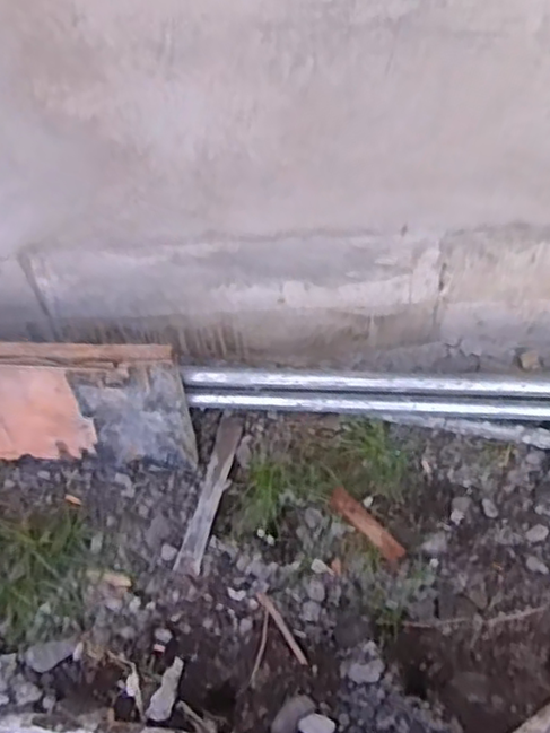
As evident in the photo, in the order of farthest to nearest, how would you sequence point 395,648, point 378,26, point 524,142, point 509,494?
point 509,494 → point 395,648 → point 524,142 → point 378,26

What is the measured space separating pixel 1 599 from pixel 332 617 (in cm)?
78.1

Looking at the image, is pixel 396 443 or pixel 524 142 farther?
pixel 396 443

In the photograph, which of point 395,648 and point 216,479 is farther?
point 216,479

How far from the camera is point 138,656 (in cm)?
170.5

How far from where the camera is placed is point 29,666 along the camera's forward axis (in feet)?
5.650

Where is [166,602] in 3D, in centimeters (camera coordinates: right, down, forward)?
(-25.7, 56.3, 178.9)

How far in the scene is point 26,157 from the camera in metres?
1.561

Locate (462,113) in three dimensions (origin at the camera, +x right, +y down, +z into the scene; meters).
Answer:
(0.357, -0.477, 1.467)

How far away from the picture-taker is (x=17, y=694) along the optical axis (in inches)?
66.31

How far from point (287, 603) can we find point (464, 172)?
3.413 ft

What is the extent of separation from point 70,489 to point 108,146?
2.893 ft

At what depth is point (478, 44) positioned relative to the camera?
135.9 centimetres

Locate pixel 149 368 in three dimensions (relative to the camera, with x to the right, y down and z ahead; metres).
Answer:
(-0.275, 0.008, 1.691)

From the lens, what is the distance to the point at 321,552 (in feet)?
6.037

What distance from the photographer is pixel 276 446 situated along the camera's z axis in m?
2.023

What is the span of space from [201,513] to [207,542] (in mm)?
81

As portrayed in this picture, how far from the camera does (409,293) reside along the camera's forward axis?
6.075 feet

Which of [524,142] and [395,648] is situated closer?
[524,142]

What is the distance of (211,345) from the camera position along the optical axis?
2022 millimetres

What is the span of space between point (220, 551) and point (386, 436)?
518 mm

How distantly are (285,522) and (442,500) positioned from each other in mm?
394

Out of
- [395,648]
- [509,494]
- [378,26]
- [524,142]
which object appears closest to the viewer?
[378,26]
